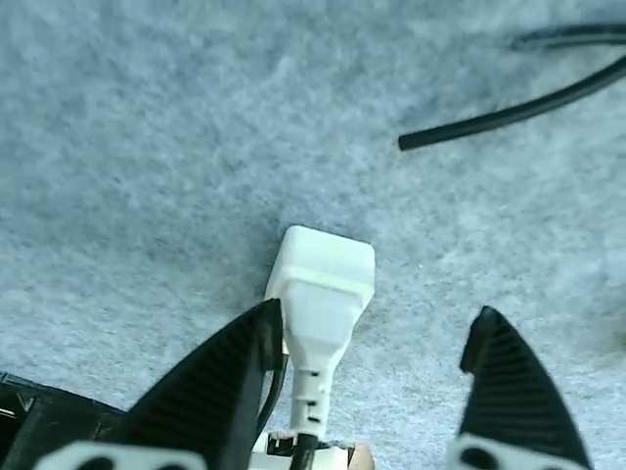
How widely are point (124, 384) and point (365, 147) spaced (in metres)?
0.18

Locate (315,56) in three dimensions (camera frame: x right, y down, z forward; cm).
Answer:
(-0.1, -4.1, 10.1)

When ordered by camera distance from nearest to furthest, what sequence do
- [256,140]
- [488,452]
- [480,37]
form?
[488,452]
[480,37]
[256,140]

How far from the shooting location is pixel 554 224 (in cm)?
13.1

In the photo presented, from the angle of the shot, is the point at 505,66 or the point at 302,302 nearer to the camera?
the point at 505,66

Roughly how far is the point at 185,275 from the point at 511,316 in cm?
12.0

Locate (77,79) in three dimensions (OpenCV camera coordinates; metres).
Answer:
(-0.059, -0.038, 0.108)

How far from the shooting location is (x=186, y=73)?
106 mm

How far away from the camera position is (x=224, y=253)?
149 mm

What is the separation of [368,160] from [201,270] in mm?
74

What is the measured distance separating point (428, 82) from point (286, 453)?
0.23 metres

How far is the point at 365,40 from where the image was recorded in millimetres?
98

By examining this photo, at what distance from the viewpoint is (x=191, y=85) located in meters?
0.11

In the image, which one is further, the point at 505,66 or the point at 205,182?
the point at 205,182

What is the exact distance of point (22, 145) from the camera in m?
0.12

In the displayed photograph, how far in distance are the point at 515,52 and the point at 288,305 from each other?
0.08 meters

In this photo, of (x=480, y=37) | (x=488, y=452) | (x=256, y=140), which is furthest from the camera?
(x=256, y=140)

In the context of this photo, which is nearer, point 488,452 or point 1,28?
point 488,452

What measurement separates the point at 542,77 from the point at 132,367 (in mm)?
200

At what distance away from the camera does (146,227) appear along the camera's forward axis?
5.61 inches

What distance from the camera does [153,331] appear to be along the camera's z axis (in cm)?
18.5

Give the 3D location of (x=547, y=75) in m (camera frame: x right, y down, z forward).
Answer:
(0.052, -0.036, 0.101)

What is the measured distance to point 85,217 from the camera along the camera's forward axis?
0.463ft
